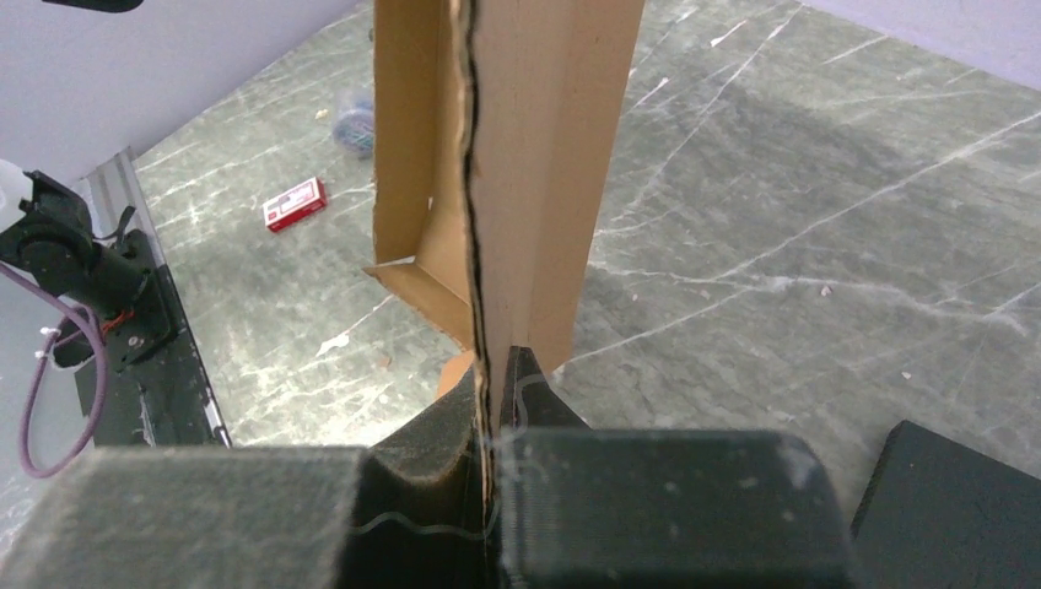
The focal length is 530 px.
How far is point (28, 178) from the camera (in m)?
0.484
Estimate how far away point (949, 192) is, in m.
0.406
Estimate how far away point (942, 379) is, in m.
0.345
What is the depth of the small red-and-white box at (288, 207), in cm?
60.3
